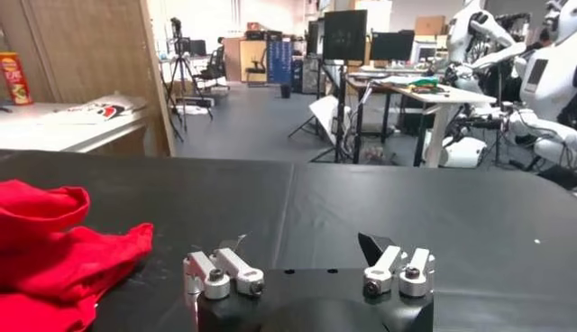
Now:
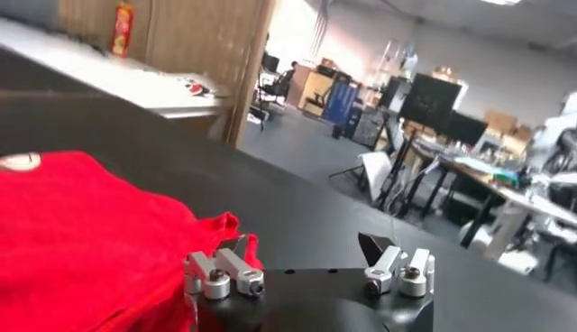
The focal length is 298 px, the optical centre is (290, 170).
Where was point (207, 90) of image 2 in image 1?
[122, 108]
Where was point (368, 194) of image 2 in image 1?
[328, 140]
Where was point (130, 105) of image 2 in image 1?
[42, 153]
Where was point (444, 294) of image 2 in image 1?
[320, 208]
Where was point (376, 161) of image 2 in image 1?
[326, 106]
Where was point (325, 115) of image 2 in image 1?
[270, 79]
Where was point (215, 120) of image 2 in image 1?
[144, 132]
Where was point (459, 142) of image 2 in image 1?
[394, 60]
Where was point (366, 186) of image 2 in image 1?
[323, 133]
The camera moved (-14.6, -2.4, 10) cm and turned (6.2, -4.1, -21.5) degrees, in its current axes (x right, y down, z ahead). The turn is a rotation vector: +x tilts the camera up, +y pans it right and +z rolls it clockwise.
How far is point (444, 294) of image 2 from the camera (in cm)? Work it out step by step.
Same point in image 1: (320, 208)
Lens distortion: small
Corrected for the turn = (320, 208) rotated by (-6.2, 4.1, 21.5) degrees = (319, 254)
Parallax in x = 319 - 444 = -125 px
Pixels from centre = 319 - 290 = 29 px
Depth = (focal length * move right - pixels from centre * move ahead) / parallax = (298 * (-14.6) - 29 * 10) / (-125) = (-4350.8 - 290) / (-125) = -4640.8 / (-125) = 37.1 cm
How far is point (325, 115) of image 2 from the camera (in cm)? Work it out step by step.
Same point in image 1: (270, 79)
Lens distortion: small
Corrected for the turn = (270, 79) rotated by (-6.2, 4.1, 21.5) degrees = (319, 115)
Parallax in x = 319 - 325 = -6 px, too small to triangulate
Estimated depth ≈ 691.8 cm
